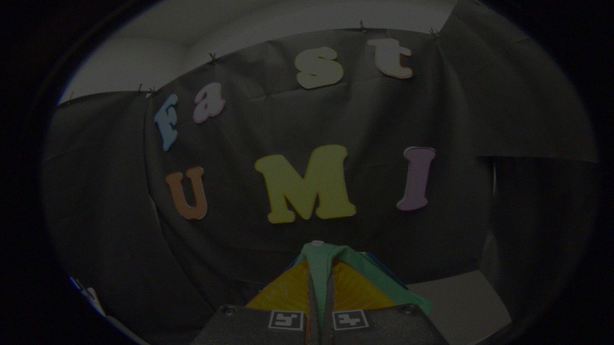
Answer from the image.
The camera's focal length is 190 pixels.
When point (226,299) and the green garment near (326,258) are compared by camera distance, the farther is point (226,299).
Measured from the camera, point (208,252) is 86.6 cm away.
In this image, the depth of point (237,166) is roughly 75.9 cm.
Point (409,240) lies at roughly 66.6 cm from the camera.
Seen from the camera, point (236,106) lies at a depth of 73.5 cm.
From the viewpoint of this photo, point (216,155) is 77.5 cm away.
